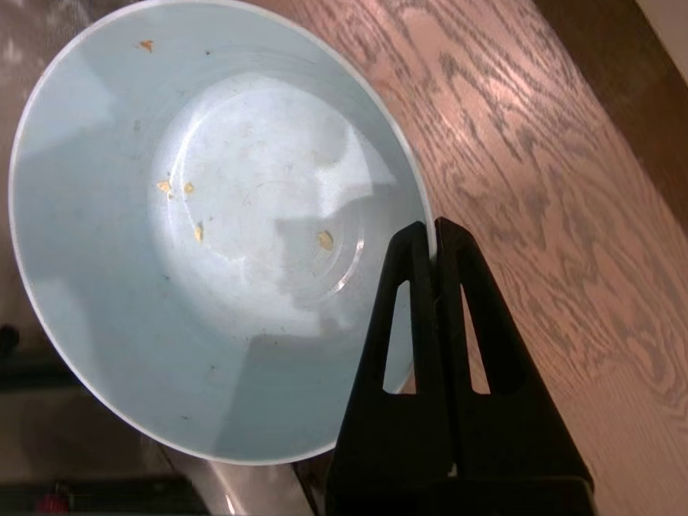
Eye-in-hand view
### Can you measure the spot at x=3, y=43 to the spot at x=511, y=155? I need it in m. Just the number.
0.622

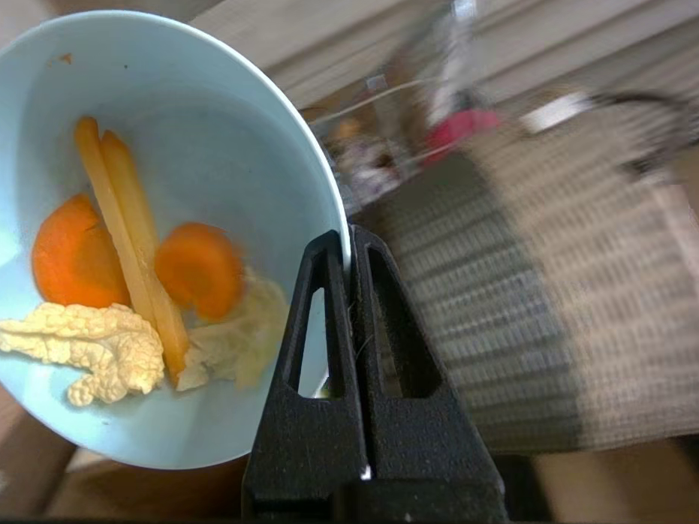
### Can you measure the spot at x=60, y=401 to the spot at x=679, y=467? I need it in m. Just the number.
0.842

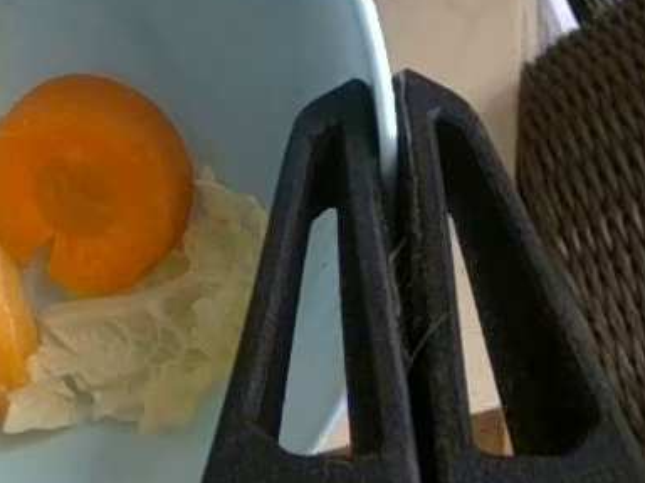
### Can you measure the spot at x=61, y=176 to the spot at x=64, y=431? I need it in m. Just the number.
0.042

